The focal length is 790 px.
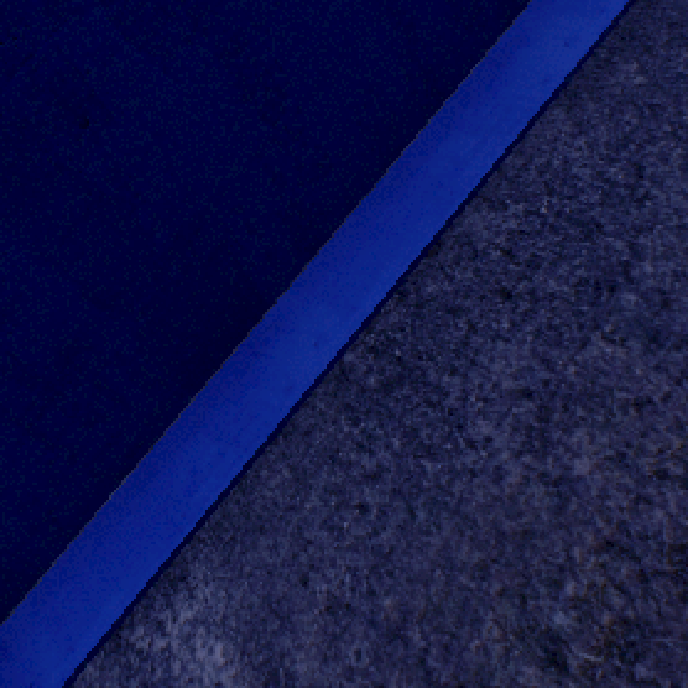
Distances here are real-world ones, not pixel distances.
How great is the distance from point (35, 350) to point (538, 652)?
7.11 ft

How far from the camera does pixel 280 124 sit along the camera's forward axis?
3558mm

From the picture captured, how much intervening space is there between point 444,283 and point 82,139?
1769 mm

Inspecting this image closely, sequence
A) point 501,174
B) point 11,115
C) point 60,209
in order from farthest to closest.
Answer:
point 501,174
point 60,209
point 11,115

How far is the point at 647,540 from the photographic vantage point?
2952 mm

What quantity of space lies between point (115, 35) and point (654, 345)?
7.75 ft

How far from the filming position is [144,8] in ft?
9.30

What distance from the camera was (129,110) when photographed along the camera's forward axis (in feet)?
9.80

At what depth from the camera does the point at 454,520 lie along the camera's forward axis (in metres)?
3.23

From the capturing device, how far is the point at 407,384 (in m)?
3.59

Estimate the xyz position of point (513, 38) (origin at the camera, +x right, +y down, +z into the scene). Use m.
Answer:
(0.88, -1.66, 4.31)

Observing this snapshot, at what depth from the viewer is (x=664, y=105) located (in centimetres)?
377

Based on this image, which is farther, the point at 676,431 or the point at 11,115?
the point at 676,431

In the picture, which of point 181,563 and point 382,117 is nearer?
point 181,563

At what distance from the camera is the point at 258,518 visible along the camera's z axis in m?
3.56

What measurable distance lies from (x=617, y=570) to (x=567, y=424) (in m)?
0.54

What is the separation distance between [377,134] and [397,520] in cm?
190

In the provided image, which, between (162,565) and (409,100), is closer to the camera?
(162,565)

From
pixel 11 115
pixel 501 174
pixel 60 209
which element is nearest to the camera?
pixel 11 115

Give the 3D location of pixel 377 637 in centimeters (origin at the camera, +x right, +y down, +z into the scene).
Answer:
(9, 106, 313)

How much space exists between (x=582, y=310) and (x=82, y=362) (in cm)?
212

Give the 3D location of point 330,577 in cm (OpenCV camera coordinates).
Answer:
(-9, 91, 331)

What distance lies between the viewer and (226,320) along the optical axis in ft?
12.7
